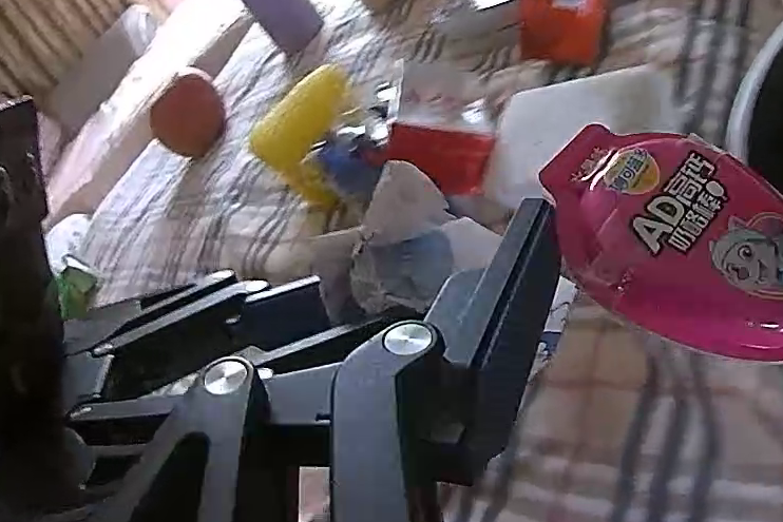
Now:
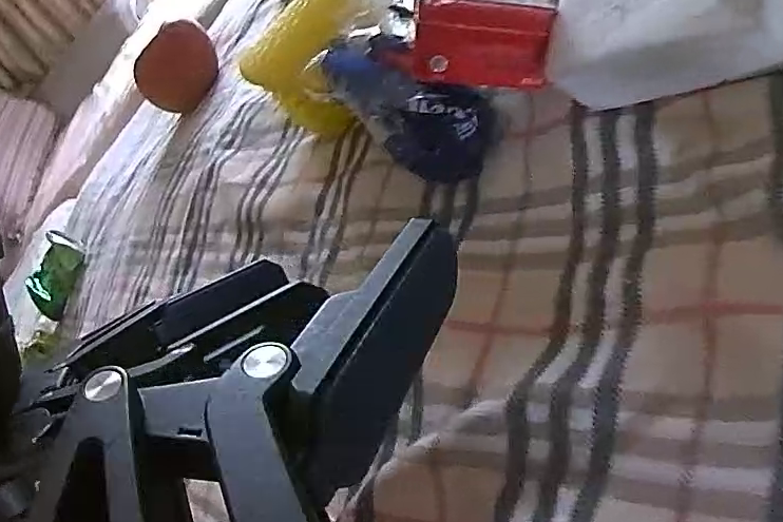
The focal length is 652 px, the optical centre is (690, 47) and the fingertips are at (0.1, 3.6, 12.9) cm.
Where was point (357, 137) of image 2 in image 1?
[344, 212]
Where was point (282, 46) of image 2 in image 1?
[283, 135]
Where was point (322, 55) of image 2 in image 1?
[316, 148]
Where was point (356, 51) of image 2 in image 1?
[343, 148]
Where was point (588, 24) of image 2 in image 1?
[516, 154]
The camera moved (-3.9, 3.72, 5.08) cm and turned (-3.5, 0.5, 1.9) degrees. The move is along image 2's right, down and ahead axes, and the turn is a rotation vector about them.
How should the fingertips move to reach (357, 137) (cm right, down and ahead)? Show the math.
In image 1: (344, 212)
Lens distortion: too large to triangulate
Depth by eye ≈ 29.4 cm
Right of the camera ≈ -16.7 cm
Down from the camera ≈ 4.5 cm
Offset = (right, down, depth) - fingertips = (-16.7, 4.5, 29.4) - (0.1, 3.6, 12.9) = (-16.8, 0.9, 16.5) cm
Between the fingers? no
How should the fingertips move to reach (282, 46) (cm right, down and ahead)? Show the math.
In image 1: (283, 135)
Lens distortion: too large to triangulate
Depth by eye ≈ 27.1 cm
Right of the camera ≈ -19.8 cm
Down from the camera ≈ -0.1 cm
Offset = (right, down, depth) - fingertips = (-19.8, -0.1, 27.1) - (0.1, 3.6, 12.9) = (-19.9, -3.7, 14.2) cm
Between the fingers? no
